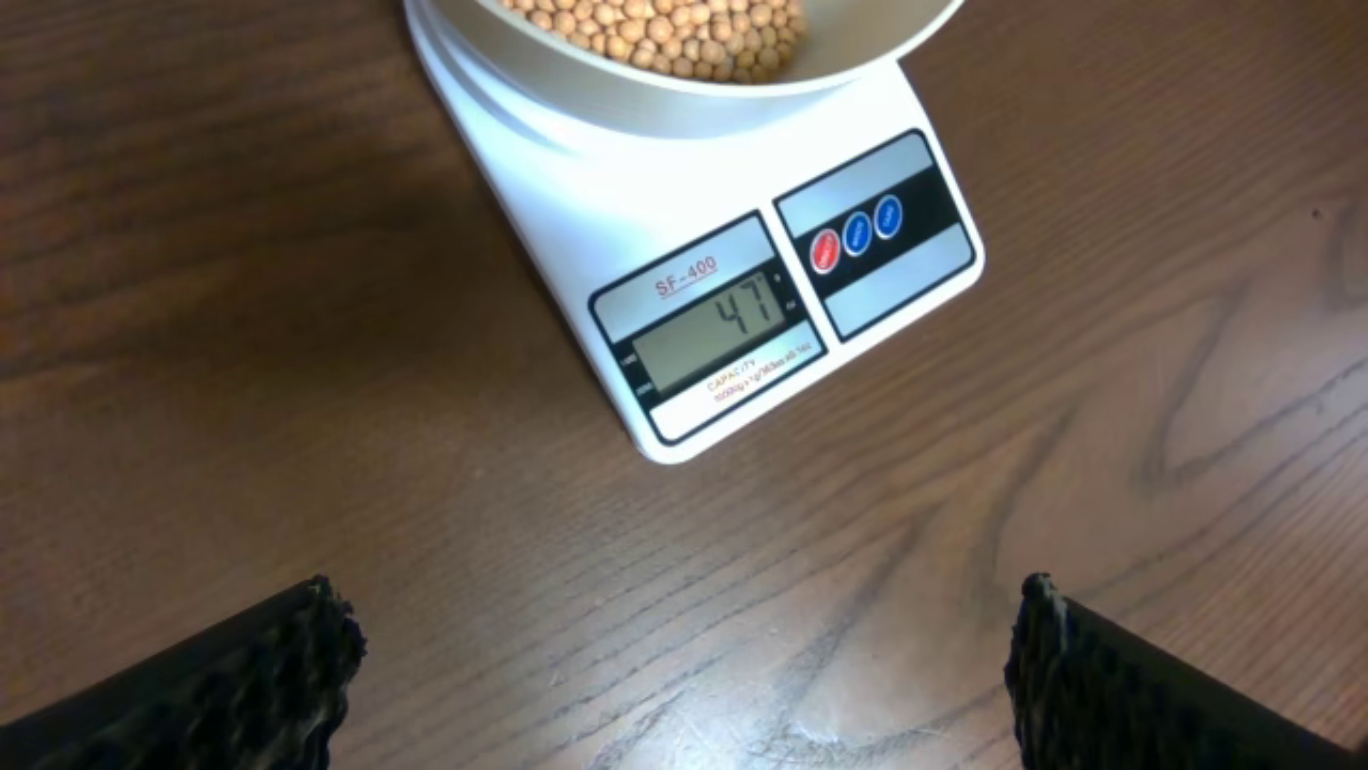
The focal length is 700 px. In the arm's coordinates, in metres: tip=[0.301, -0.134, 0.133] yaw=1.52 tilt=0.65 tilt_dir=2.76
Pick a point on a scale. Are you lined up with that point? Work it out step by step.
Scale: at (742, 253)
Going straight down, the gripper lands at: (586, 549)
Gap right in the image ≈ 0.046 m
Gap up in the image ≈ 0.097 m
Image right, in the arm's axes = (cos(yaw), sin(yaw)) = (cos(1.52), sin(1.52)) = (0.051, 0.999)
Image up, in the arm's axes = (-sin(yaw), cos(yaw)) = (-0.999, 0.051)
Move = gap right * image right + gap up * image up = 0.046 * (0.051, 0.999) + 0.097 * (-0.999, 0.051) = (-0.095, 0.051) m
New position = tip + move = (0.301, -0.134) + (-0.095, 0.051) = (0.206, -0.083) m
Distance to move = sqrt((-0.095)^2 + 0.051^2) = 0.108 m
Lined up (within 0.02 m)? 0.108 >= 0.02, so no
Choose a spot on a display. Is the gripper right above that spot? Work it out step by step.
Display: at (738, 313)
Going straight down, the gripper lands at: (586, 549)
Gap right in the image ≈ 0.046 m
Gap up in the image ≈ 0.077 m
Image right, in the arm's axes = (cos(yaw), sin(yaw)) = (cos(1.52), sin(1.52)) = (0.051, 0.999)
Image up, in the arm's axes = (-sin(yaw), cos(yaw)) = (-0.999, 0.051)
Move = gap right * image right + gap up * image up = 0.046 * (0.051, 0.999) + 0.077 * (-0.999, 0.051) = (-0.075, 0.050) m
New position = tip + move = (0.301, -0.134) + (-0.075, 0.050) = (0.226, -0.084) m
Distance to move = sqrt((-0.075)^2 + 0.050^2) = 0.090 m
Lined up (within 0.02 m)? 0.090 >= 0.02, so no
